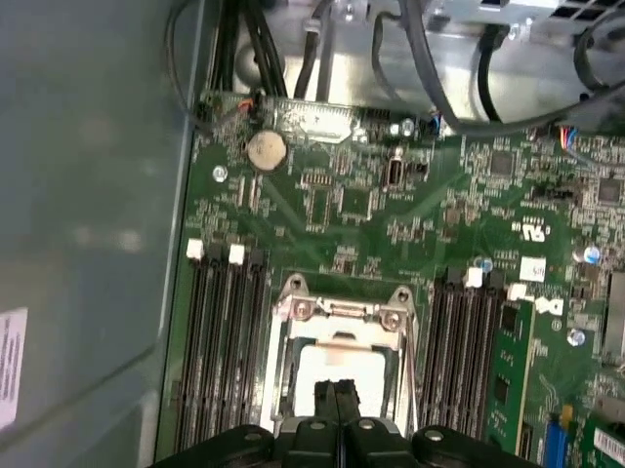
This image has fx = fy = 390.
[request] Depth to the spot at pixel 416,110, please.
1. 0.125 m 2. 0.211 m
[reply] 2. 0.211 m
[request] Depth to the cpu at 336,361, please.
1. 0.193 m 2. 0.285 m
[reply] 1. 0.193 m
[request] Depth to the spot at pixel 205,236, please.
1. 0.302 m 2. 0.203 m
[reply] 2. 0.203 m
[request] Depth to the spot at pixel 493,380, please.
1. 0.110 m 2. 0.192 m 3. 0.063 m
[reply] 2. 0.192 m
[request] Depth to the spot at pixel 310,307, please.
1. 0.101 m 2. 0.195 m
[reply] 2. 0.195 m
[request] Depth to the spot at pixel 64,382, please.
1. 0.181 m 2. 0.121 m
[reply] 2. 0.121 m
